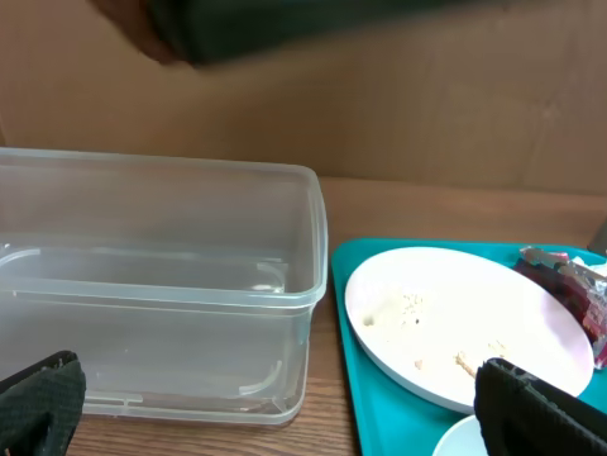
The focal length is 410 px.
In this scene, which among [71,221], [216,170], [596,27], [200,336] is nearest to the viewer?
[200,336]

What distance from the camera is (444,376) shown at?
30.2 centimetres

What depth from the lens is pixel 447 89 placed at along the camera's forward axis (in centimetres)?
55.5

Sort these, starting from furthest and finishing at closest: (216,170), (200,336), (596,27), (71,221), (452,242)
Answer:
(596,27) → (452,242) → (71,221) → (216,170) → (200,336)

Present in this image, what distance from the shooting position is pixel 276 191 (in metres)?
0.366

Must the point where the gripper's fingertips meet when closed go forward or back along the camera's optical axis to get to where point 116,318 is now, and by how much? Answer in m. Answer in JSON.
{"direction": "forward", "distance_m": 0.137}

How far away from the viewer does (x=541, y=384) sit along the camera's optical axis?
8.0 centimetres

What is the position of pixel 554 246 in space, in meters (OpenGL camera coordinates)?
(0.273, -0.020, -0.459)

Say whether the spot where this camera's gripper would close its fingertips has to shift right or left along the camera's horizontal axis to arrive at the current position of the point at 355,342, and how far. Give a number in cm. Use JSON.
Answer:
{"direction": "right", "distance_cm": 4.8}

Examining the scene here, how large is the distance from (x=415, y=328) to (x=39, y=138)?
574mm

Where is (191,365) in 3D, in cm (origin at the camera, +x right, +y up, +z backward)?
(-7.6, -9.3, -27.5)

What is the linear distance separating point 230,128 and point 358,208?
0.695 feet

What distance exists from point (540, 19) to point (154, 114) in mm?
511

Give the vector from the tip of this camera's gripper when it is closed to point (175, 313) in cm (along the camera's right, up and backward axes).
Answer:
(-6.7, -1.4, -13.5)

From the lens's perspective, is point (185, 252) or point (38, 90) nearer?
point (185, 252)

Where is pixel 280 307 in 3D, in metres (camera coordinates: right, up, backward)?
(-0.013, -0.042, -0.220)

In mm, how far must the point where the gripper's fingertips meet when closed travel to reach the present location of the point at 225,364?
204

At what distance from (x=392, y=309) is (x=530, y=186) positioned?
396 mm

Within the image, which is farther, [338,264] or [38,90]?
[38,90]

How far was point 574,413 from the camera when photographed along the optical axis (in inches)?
2.74

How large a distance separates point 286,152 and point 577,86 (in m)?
0.396

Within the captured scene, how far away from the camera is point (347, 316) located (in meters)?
0.334

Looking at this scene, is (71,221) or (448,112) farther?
(448,112)

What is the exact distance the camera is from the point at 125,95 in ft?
1.805

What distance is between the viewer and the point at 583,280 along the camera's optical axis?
1.122 ft

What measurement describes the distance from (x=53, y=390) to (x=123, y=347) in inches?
7.76

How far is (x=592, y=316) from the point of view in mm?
330
